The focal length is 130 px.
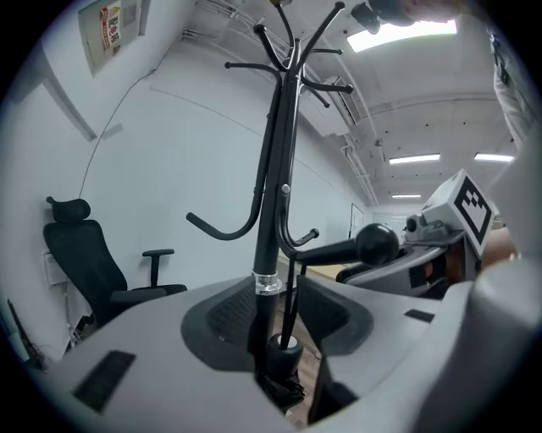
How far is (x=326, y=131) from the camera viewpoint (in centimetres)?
196.0

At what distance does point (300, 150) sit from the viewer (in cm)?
192.1

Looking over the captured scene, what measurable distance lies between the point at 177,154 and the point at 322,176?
2.35 metres

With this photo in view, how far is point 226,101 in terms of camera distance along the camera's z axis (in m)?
1.10

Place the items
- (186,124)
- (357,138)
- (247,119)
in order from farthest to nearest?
(357,138) > (247,119) > (186,124)

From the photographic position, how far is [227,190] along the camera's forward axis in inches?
46.78

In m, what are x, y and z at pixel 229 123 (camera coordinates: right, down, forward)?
(-0.474, -0.985, 1.148)

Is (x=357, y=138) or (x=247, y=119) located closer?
(x=247, y=119)

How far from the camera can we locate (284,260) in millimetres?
1296

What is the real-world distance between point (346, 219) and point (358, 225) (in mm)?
671

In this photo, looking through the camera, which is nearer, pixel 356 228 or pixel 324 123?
pixel 324 123

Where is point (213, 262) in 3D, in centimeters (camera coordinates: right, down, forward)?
(-56.6, 45.0, 110.6)

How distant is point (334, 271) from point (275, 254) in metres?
1.00

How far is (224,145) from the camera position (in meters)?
1.14

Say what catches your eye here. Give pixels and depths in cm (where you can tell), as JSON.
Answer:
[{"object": "hook", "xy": [288, 246], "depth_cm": 13.4}, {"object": "umbrella cap", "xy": [284, 349]}]

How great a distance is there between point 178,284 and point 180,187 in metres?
0.79

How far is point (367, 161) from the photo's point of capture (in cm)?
358.3

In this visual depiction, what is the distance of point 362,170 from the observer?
109.74 inches
